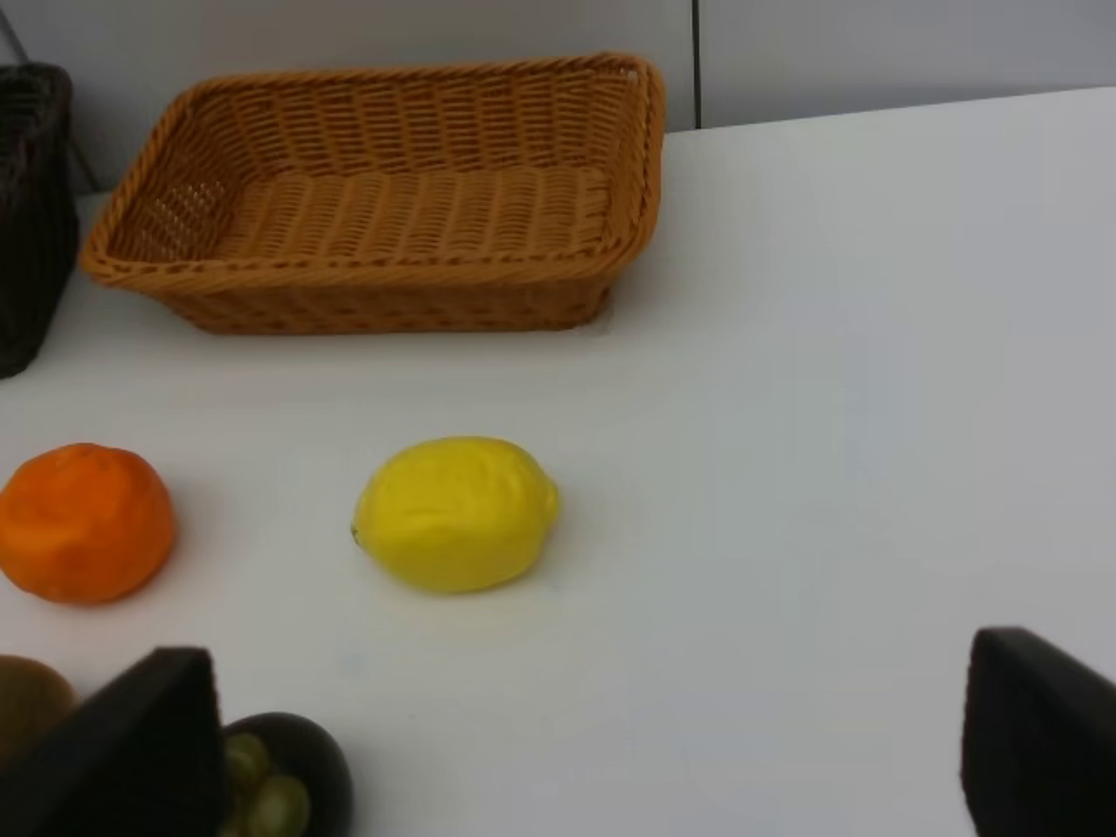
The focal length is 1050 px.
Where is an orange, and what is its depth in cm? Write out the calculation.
Pixel: (88, 513)
Opposite edges: (88, 443), (88, 604)
Apparent span = 604 - 443 = 161 px
Physical span: about 6.9 cm
Depth = focal length * physical span / apparent span = 1050 * 6.9 / 161 = 45.0 cm
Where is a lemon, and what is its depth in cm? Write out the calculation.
Pixel: (455, 513)
Opposite edges: (374, 477), (541, 547)
Apparent span = sqrt((541 - 374)^2 + (547 - 477)^2) = 181 px
Physical span: about 7.6 cm
Depth = focal length * physical span / apparent span = 1050 * 7.6 / 181 = 44.1 cm
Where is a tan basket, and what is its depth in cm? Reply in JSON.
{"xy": [478, 196], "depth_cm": 64.4}
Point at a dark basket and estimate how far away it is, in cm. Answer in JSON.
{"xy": [37, 201], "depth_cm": 58.4}
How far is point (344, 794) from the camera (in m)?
0.367
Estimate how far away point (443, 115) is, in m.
0.647
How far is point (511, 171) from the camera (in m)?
0.656
